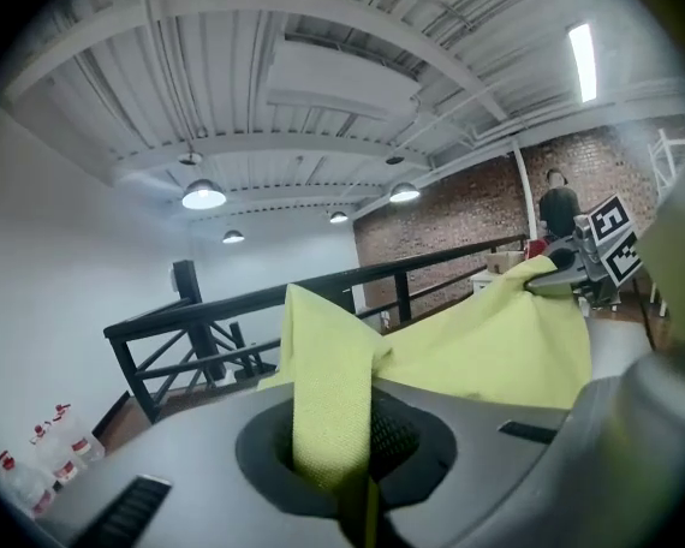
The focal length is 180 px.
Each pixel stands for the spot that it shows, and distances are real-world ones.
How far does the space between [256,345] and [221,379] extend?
133.8 cm

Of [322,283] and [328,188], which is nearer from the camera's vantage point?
[322,283]

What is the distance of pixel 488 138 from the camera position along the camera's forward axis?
2.051 m

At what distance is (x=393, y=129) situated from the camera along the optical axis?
247.8cm

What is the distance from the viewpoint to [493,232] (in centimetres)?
272.8

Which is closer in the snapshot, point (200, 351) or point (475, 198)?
point (200, 351)

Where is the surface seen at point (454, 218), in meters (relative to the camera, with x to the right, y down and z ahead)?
(2.347, -1.190, 3.386)

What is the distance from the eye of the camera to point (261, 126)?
1.942 meters

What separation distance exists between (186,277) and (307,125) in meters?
2.446

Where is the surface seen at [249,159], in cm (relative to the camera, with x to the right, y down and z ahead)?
(-156.7, -195.8, 260.7)

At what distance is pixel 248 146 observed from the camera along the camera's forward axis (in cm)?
199.9

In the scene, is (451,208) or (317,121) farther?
(451,208)

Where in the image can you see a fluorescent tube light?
(581, 63)

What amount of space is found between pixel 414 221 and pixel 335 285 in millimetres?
4290

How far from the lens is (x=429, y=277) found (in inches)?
169.91

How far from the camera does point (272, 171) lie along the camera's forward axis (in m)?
3.209

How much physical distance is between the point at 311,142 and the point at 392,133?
1384mm

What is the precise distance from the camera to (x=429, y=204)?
3.888m
